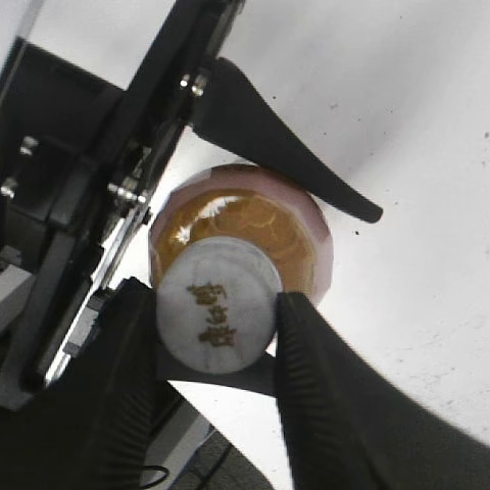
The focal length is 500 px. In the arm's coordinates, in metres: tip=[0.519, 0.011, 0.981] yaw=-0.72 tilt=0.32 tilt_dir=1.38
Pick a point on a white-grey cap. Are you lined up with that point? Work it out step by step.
White-grey cap: at (215, 310)
Where the gripper would land: (218, 331)
Gap right in the image: about 0.001 m
Gap up in the image: about 0.010 m
Image right, in the arm's axes = (cos(yaw), sin(yaw)) = (cos(-0.72), sin(-0.72)) = (0.752, -0.659)
Image up, in the arm's axes = (-sin(yaw), cos(yaw)) = (0.659, 0.752)
Move = gap right * image right + gap up * image up = 0.001 * (0.752, -0.659) + 0.010 * (0.659, 0.752) = (0.007, 0.007) m
Target = tip + move = (0.519, 0.011) + (0.007, 0.007) = (0.526, 0.018) m
Distance to move = sqrt(0.007^2 + 0.007^2) = 0.010 m
Lined up (within 0.02 m)? 0.010 < 0.02, so yes
